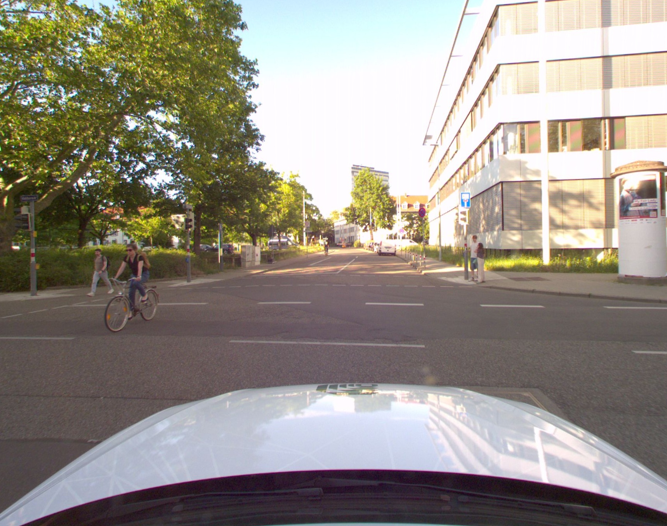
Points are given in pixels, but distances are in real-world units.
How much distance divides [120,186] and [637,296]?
26325 millimetres

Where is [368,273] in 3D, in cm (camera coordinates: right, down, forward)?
(177, 53, 1924)

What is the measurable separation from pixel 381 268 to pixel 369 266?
6.06 feet

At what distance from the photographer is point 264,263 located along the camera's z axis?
29.7 m

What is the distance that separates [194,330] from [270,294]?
4.95 m

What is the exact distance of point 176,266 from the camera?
1866 cm

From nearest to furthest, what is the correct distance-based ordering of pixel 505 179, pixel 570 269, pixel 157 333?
pixel 157 333, pixel 570 269, pixel 505 179

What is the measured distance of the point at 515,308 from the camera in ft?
28.7

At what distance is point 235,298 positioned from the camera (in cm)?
1148

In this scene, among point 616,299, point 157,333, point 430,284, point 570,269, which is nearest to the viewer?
point 157,333

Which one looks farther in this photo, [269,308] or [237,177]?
[237,177]

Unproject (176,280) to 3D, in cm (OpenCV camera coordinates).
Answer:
(-736, 79, 1793)

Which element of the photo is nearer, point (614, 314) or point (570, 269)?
point (614, 314)

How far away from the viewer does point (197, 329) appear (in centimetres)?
721

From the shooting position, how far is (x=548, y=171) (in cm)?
1933

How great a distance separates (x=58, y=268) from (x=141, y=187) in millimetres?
13079

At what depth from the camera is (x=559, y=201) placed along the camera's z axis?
22974 mm

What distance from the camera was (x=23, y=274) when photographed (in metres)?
14.8

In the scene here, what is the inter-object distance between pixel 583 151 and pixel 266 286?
2112 cm

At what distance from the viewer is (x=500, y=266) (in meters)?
18.1

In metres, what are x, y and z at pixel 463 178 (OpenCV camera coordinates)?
(12.86, -8.31, 36.55)

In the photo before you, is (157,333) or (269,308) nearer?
(157,333)

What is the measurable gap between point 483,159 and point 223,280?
21401 mm
